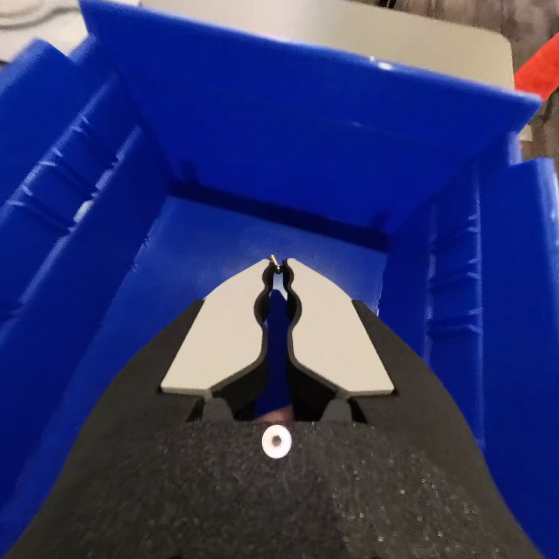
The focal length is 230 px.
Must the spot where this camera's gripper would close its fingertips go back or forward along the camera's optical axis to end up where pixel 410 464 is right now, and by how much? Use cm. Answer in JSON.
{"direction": "back", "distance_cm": 9.7}

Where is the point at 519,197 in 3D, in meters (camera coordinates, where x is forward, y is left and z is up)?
(0.091, -0.093, 0.032)

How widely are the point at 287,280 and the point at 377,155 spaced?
0.302 feet

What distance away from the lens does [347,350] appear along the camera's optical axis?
0.244 feet

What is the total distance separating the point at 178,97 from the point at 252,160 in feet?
0.174

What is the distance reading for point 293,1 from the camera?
299mm

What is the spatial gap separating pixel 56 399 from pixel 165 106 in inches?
7.41

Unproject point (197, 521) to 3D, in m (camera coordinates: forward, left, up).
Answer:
(0.039, 0.014, -0.040)

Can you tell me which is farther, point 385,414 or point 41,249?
point 41,249

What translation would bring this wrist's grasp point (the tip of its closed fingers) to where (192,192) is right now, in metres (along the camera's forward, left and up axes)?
(0.052, 0.072, 0.063)

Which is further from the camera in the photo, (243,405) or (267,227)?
(267,227)

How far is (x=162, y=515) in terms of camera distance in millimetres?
40

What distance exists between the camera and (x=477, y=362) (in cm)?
8.8

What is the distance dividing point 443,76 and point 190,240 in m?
0.172

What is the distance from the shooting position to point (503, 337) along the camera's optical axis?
82 millimetres

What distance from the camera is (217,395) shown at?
0.063 m

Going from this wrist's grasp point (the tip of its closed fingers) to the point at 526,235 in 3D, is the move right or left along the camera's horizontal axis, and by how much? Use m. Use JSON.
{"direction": "right", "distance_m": 0.090}

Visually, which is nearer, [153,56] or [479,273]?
[479,273]

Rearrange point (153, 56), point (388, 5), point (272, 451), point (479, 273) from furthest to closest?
point (388, 5) → point (153, 56) → point (479, 273) → point (272, 451)

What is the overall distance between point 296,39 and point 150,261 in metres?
0.309

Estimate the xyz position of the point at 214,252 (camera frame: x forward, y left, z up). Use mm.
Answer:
(180, 50, 20)

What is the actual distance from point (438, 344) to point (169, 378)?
11.2 cm

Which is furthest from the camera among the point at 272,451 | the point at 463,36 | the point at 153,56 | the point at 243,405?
the point at 463,36

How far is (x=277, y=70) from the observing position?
113mm

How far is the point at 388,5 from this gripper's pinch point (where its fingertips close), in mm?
1907

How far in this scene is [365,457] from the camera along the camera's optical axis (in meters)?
0.047

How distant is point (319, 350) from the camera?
2.91 inches
